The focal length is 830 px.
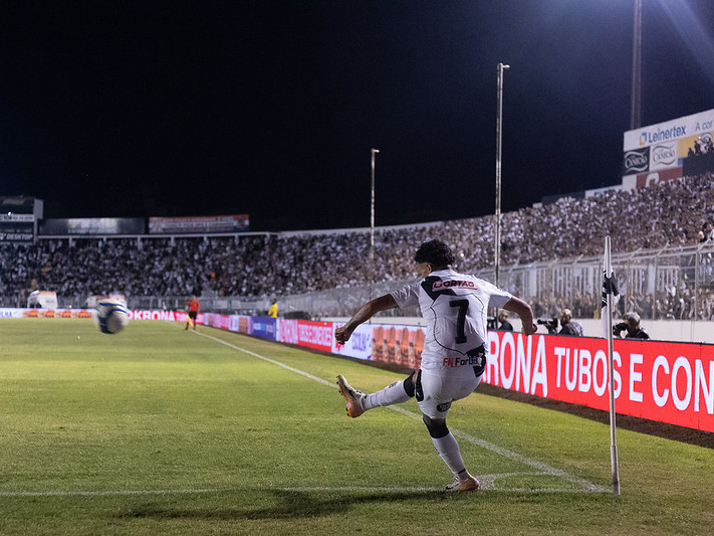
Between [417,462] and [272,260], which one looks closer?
[417,462]

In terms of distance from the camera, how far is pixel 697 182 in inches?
1253

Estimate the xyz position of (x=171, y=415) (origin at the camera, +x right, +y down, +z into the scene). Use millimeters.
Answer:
(-2589, 2057, 11465)

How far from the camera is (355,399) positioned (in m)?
6.92

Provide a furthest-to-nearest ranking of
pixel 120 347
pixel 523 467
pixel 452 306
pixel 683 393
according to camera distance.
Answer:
pixel 120 347
pixel 683 393
pixel 523 467
pixel 452 306

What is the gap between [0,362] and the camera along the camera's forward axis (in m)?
20.4

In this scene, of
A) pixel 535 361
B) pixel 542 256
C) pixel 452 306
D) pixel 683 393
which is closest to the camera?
pixel 452 306

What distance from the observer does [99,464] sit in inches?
304

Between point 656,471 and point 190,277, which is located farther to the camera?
point 190,277

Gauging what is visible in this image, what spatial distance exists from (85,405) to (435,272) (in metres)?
7.87

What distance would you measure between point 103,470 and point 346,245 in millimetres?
62694

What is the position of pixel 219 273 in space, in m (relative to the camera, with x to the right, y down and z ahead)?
(-12.83, 0.47, 76.79)

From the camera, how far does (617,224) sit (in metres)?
34.5

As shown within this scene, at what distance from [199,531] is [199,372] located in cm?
1387

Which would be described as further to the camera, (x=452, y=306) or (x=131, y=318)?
(x=131, y=318)

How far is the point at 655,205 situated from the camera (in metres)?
33.1

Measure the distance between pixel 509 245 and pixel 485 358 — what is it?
3749 centimetres

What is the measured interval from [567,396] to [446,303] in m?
8.84

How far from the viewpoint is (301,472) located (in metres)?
7.53

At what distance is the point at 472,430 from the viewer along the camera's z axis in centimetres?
1062

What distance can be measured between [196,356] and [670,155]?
29591mm

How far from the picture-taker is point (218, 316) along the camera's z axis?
184ft

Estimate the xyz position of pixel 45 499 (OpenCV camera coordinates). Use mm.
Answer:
(-2357, 1749, 6215)
